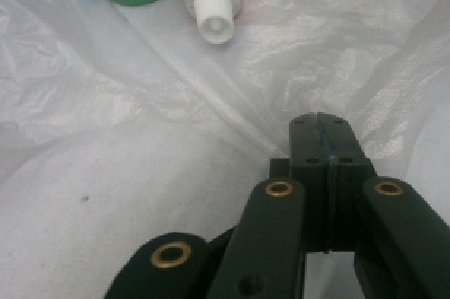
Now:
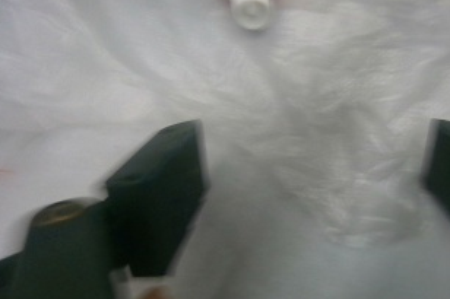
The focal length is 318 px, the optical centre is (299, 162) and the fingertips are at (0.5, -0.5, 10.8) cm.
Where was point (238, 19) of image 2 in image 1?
[204, 35]
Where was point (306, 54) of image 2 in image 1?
[270, 63]
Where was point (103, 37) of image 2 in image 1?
[86, 56]
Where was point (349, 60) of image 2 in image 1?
[308, 67]
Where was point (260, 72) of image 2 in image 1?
[229, 81]
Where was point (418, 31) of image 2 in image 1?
[370, 37]
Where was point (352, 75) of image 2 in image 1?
[311, 79]
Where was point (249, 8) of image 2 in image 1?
[213, 24]
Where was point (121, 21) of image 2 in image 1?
[103, 40]
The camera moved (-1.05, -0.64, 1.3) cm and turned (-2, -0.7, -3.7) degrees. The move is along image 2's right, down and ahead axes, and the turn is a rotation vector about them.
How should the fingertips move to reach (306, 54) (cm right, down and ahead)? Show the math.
Same point in image 1: (270, 63)
Lens distortion: small
Without the rotation = (270, 63) rotated by (2, 0.7, 3.7) degrees = (280, 49)
Shift in x = 280 − 306 = -26 px
Pixels from centre = 280 − 299 = -19 px
Depth = (focal length × move right − pixels from centre × move ahead) / shift = (318 × (-1.05) − (-19) × 1.3) / (-26) = (-333.9 − (-24.7)) / (-26) = -309.2 / (-26) = 11.9 cm
Right of the camera = (x − centre x) × depth / focal length = (306 − 299) × 11.9 / 318 = 0.3 cm
Down from the camera = (y − centre y) × depth / focal length = (54 − 162) × 11.9 / 318 = -4.0 cm
Offset = (right, down, depth) − fingertips = (0.3, -4.0, 11.9) − (0.5, -0.5, 10.8) = (-0.2, -3.5, 1.1) cm
Between the fingers? no
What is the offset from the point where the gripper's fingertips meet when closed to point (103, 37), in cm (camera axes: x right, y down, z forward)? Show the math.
Same point in image 1: (86, 56)
Lens distortion: small
Without the rotation = (86, 56) rotated by (2, 0.7, 3.7) degrees = (96, 31)
Shift in x = 96 − 103 = -7 px, too small to triangulate
Estimated depth ≈ 12.3 cm
Right of the camera = (x − centre x) × depth / focal length = (103 − 299) × 12.3 / 318 = -7.6 cm
Down from the camera = (y − centre y) × depth / focal length = (37 − 162) × 12.3 / 318 = -4.8 cm
Offset = (right, down, depth) − fingertips = (-7.6, -4.8, 12.3) − (0.5, -0.5, 10.8) = (-8.1, -4.3, 1.5) cm
Between the fingers? no
